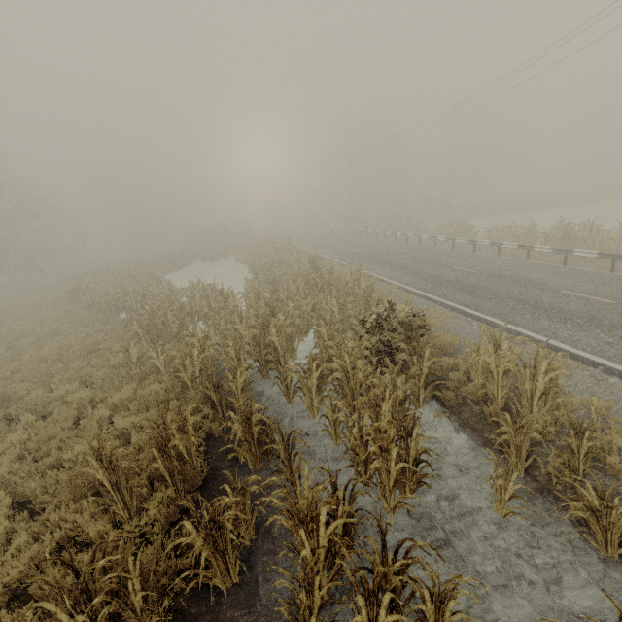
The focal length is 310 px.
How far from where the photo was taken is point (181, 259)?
111 feet

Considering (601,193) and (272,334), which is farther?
(601,193)

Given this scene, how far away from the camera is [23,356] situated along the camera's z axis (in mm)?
13438

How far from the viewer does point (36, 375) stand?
10688 millimetres

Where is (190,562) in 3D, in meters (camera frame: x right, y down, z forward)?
(-1.83, 3.80, 4.70)

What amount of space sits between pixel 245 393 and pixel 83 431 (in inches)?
162

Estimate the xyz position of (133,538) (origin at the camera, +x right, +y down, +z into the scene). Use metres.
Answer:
(-2.88, 3.71, 5.06)

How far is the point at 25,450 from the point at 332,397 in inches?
301

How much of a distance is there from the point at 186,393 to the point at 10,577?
4.52 meters

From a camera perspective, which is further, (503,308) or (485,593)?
(503,308)

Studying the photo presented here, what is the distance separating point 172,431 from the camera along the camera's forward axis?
585 cm

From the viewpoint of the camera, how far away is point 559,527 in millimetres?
4625

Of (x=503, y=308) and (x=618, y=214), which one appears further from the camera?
(x=618, y=214)

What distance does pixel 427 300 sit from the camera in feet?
43.9

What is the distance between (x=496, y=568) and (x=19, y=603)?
6.83 meters

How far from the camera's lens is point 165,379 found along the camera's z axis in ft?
29.2

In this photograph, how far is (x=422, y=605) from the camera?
10.4ft

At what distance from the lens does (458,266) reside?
55.7 feet

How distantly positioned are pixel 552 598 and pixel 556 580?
9.9 inches

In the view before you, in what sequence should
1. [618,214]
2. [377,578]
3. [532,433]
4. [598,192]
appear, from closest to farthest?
1. [377,578]
2. [532,433]
3. [618,214]
4. [598,192]

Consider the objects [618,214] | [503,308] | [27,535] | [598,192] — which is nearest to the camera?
[27,535]

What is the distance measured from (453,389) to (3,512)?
926 centimetres
